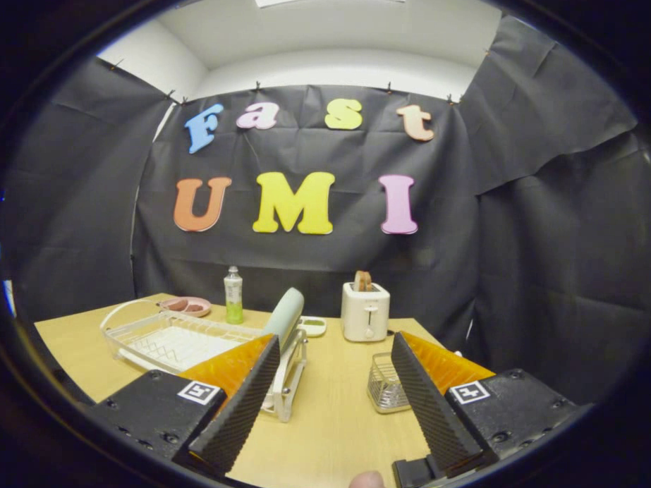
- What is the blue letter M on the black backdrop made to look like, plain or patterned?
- The letter M is yellow rather than blue, and it looks plain.
- the depth at the spot at pixel <306, 118>?
- 93.8 cm
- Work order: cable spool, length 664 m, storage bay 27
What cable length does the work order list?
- 664 m
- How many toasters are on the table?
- There is one toaster on the table.
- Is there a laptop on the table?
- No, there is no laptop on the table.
